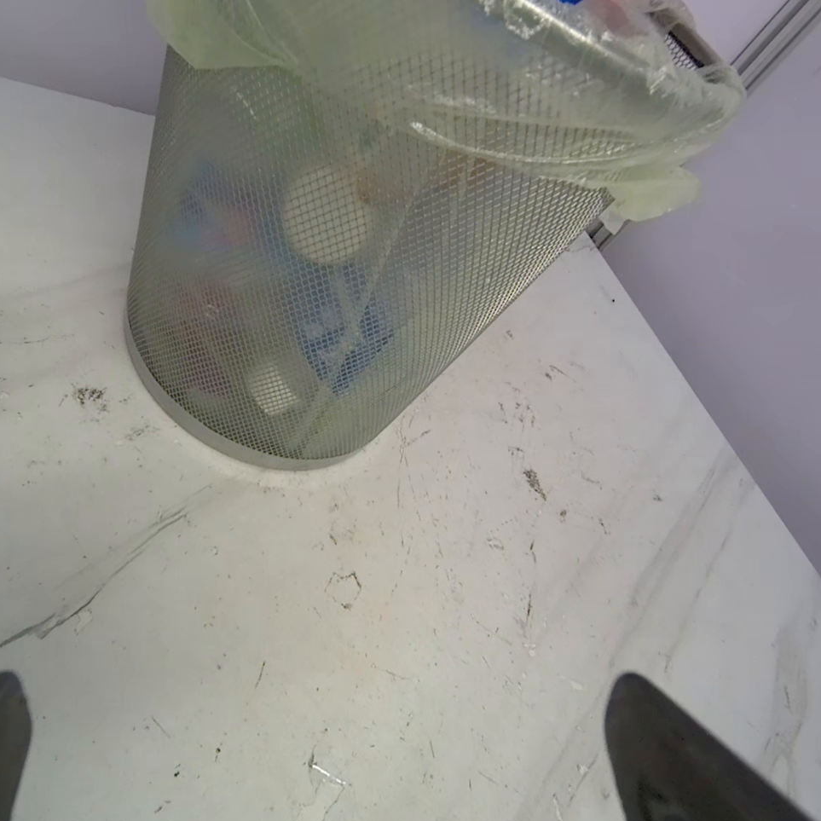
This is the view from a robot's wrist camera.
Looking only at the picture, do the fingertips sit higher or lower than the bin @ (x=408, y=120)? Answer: lower
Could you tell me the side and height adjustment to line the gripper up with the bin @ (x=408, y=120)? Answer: right: 2.8 centimeters / up: 7.4 centimeters
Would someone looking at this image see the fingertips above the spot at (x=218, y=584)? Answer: no
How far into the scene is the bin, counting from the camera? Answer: ~19.5 centimeters
